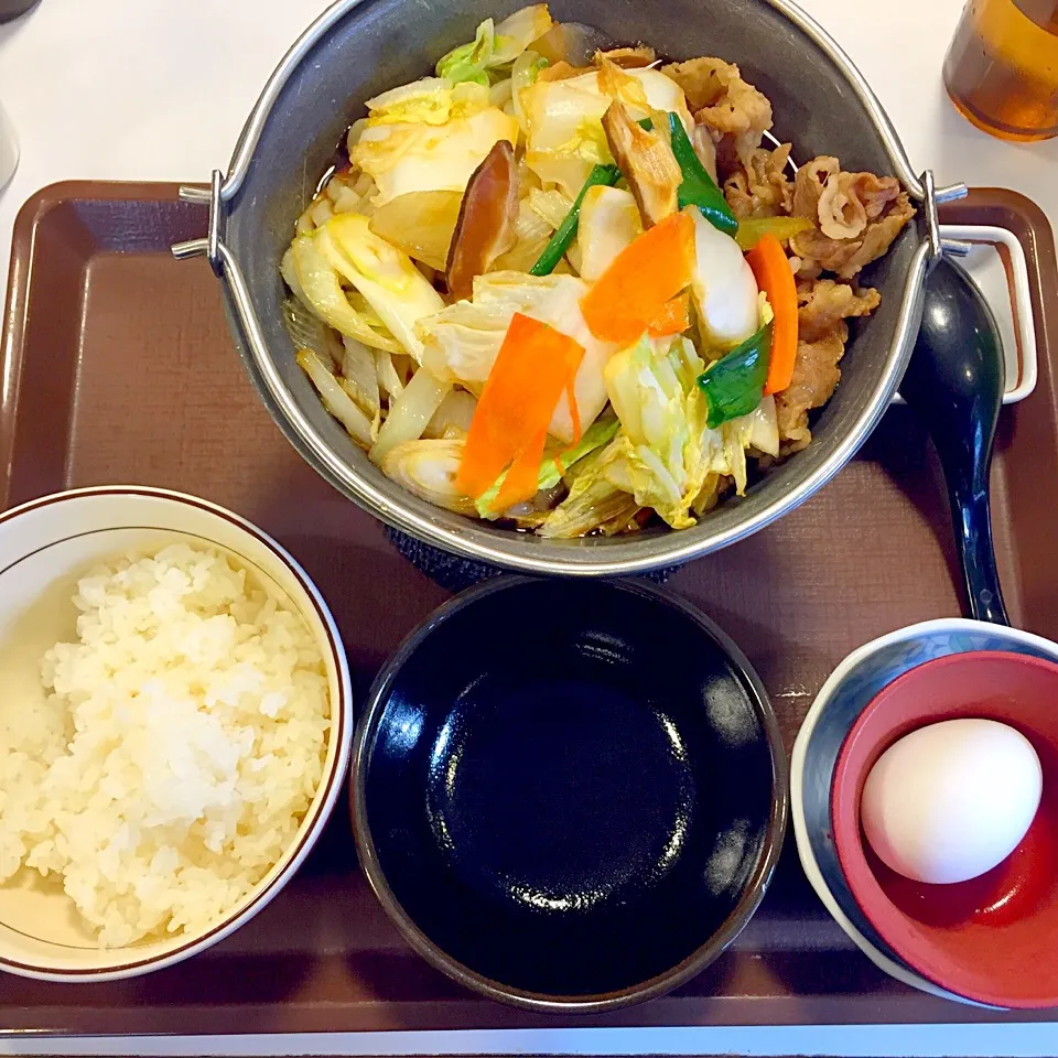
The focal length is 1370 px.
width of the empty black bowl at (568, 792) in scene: 0.136 m
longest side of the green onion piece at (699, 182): 0.039 m
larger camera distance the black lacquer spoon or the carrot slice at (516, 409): the black lacquer spoon
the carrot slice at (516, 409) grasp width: 0.020 m
